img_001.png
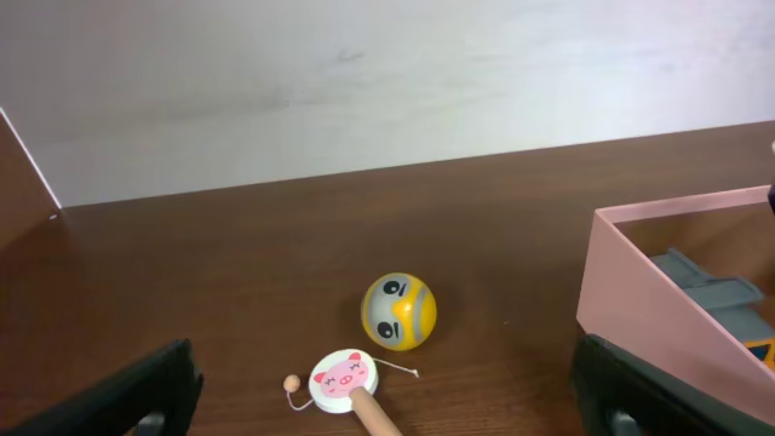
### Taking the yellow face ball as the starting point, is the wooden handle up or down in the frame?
down

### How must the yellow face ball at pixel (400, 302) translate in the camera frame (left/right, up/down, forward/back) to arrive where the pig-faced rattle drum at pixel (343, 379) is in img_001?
0.041 metres to the left, 0.056 metres down, 0.001 metres back

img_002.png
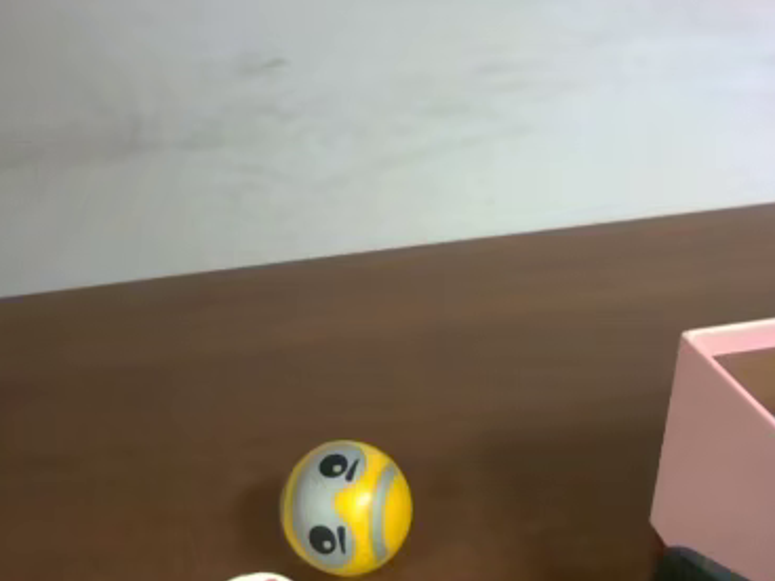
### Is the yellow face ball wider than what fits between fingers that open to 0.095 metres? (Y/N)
N

